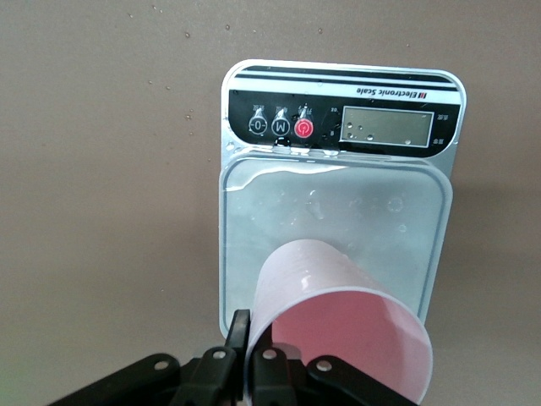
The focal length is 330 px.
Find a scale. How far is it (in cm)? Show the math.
Position in the image: (339, 152)
Edge pixels: (219, 196), (450, 201)
Apparent size = √((450 - 219)² + (201 - 196)²) = 231 px
True size ≈ 14.2 cm
Distance = focal length × true size / apparent size = 330 × 14.2 / 231 = 20.3 cm
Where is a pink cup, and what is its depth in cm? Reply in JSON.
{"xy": [324, 306], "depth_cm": 20.7}
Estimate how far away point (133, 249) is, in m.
0.266
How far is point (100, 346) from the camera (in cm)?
30.2
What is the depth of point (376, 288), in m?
0.128
